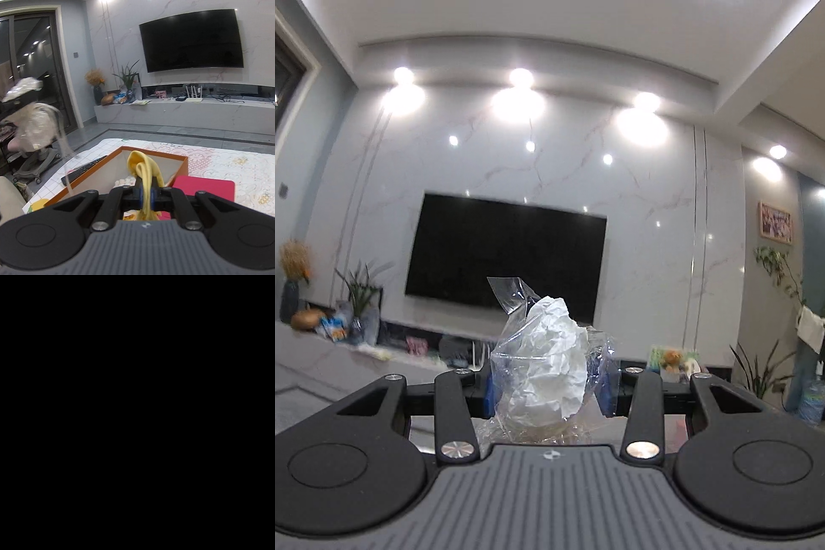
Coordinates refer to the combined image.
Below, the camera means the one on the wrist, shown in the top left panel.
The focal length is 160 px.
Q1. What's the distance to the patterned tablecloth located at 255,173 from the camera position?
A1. 37.3 centimeters

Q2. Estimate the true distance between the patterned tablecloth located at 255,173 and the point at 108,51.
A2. 245.0 centimeters

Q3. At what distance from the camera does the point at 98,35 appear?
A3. 213.1 centimeters

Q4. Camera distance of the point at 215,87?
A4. 161.7 centimeters

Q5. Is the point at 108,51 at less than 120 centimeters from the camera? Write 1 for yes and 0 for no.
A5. 0

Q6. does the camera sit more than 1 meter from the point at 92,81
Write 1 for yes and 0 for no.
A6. 1

